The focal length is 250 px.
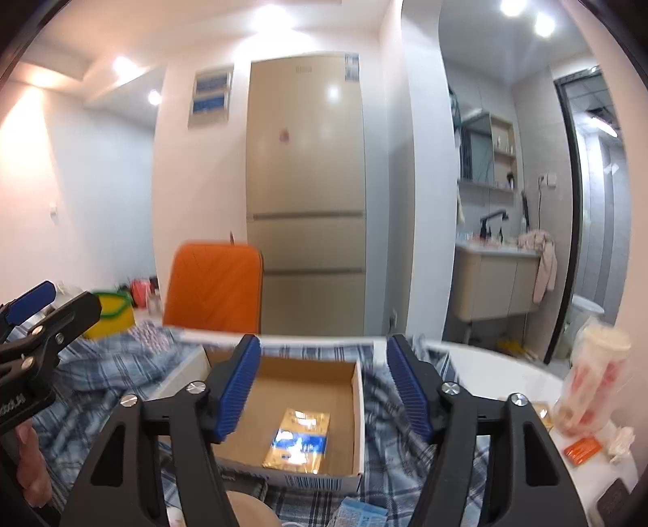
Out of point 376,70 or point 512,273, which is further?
point 376,70

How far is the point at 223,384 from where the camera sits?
7.6 centimetres

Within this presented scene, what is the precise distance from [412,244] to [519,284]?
813 millimetres

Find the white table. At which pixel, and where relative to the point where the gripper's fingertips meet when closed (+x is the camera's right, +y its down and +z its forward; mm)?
[506,369], offset (318, 131, 193)

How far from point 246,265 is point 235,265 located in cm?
3.4

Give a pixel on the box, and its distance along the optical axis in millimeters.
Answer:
[359,405], 244 millimeters

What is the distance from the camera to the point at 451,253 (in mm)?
1152

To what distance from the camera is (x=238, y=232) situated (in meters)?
1.535

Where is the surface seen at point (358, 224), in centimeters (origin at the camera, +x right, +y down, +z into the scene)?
(14.9, -20.7, 104.4)

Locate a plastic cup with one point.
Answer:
[595,377]

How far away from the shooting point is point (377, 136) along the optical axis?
4.703 ft

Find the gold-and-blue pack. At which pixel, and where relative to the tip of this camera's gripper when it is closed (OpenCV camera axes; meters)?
[298, 440], offset (-0.027, 0.135, 0.084)

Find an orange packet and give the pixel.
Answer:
(583,450)

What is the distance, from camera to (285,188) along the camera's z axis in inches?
39.39

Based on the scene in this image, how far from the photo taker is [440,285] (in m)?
1.190

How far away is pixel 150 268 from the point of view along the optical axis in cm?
278.9

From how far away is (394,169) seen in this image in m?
1.359

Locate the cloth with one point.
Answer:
[101,373]

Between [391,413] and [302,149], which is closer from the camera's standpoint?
[391,413]

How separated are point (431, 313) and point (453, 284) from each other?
0.258m

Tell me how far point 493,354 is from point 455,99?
4.503ft

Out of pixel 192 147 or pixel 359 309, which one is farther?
pixel 192 147

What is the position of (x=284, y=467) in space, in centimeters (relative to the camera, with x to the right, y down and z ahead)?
(-3.6, 17.9, 17.6)
